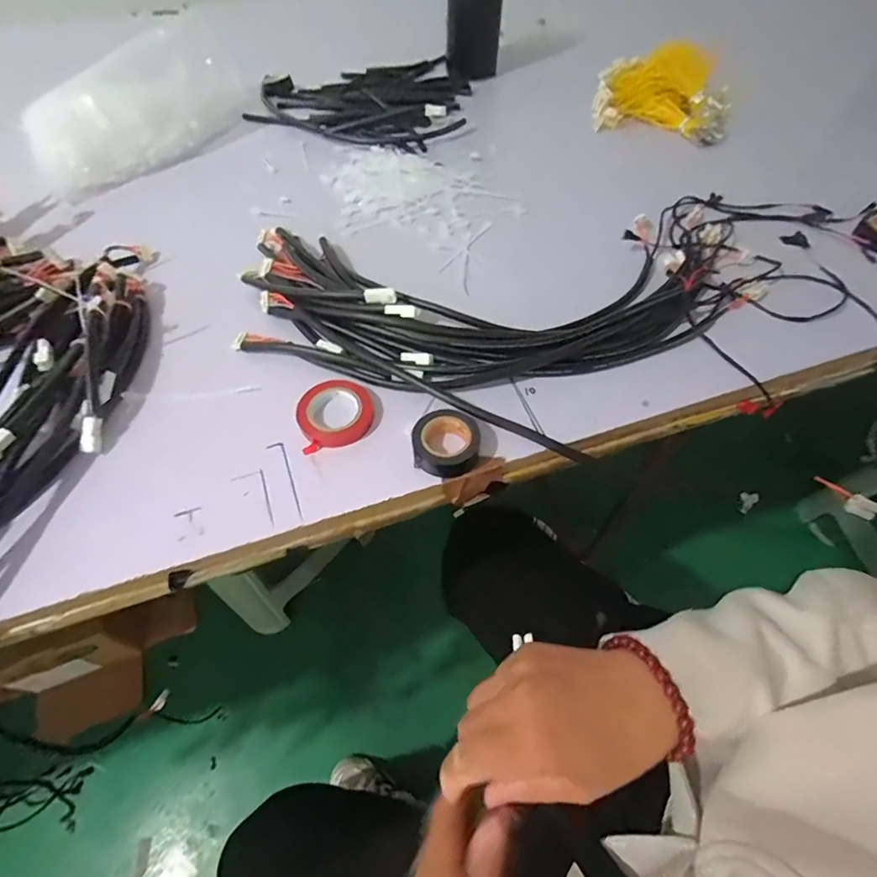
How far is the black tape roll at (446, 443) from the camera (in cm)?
35.8
